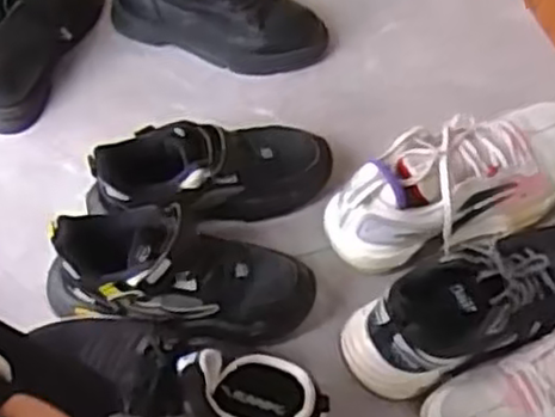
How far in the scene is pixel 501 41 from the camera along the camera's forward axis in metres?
1.058

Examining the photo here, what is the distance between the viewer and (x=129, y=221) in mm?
816

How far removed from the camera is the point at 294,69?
3.407 feet

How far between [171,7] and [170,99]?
107 millimetres

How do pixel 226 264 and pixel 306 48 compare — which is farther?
pixel 306 48

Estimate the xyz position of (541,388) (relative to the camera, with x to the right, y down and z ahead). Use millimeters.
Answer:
(234, 162, 800)

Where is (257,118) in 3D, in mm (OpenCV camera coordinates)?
(-24, -104, 1002)

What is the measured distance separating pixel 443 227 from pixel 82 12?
0.485m

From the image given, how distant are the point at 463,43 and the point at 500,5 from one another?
0.071 metres

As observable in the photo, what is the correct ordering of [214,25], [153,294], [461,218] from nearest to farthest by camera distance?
1. [153,294]
2. [461,218]
3. [214,25]

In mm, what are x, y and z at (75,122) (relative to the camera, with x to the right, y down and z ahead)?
(-239, -102, 996)

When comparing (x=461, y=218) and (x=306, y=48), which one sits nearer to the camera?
(x=461, y=218)

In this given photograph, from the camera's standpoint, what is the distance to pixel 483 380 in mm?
804

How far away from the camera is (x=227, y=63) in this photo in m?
1.032

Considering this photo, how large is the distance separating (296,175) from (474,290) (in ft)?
0.702

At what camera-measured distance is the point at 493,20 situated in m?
1.076

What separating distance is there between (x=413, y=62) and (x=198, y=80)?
0.258 m

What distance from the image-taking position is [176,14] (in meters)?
1.008

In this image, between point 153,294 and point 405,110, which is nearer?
point 153,294

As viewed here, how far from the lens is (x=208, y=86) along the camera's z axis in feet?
3.371

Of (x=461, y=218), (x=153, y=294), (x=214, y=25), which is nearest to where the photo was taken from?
(x=153, y=294)

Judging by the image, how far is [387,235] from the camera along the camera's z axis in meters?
0.858

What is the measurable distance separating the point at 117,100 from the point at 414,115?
1.141 ft
